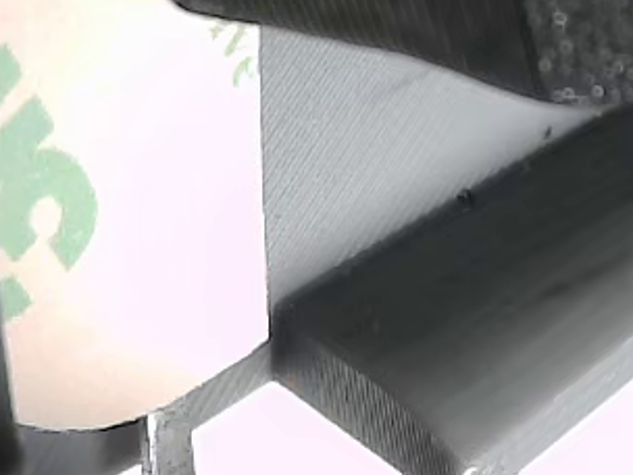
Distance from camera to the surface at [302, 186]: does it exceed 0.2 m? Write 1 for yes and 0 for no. 0
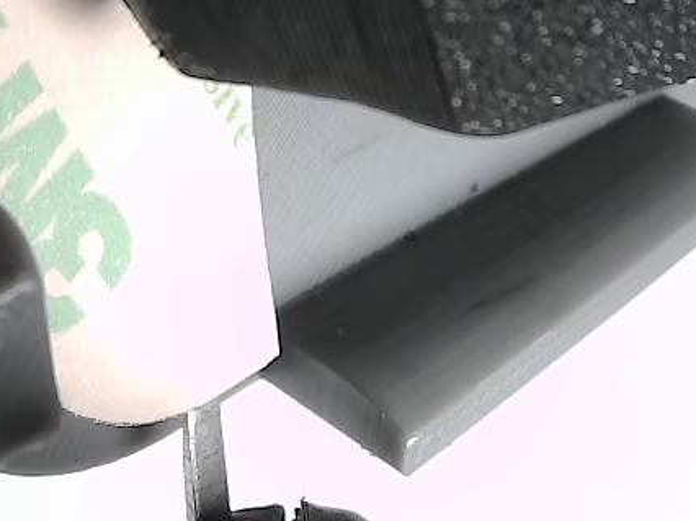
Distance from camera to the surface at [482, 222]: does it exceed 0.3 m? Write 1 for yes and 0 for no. 0
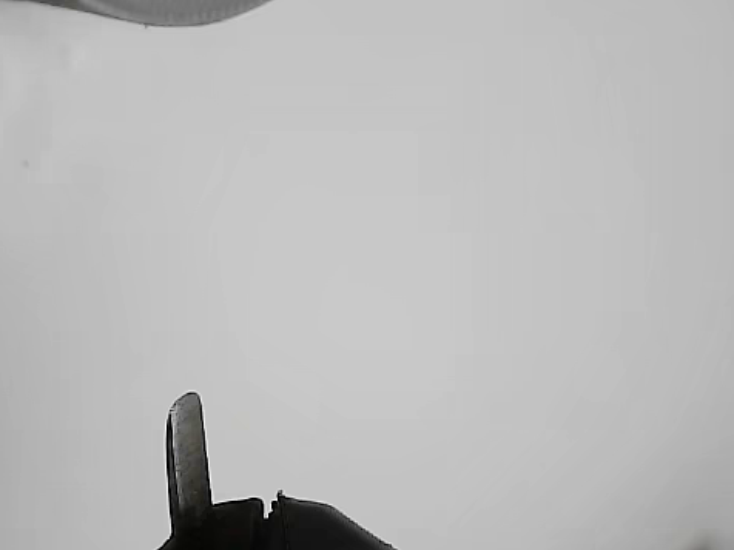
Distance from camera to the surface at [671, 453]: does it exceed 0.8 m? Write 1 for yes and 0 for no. 0
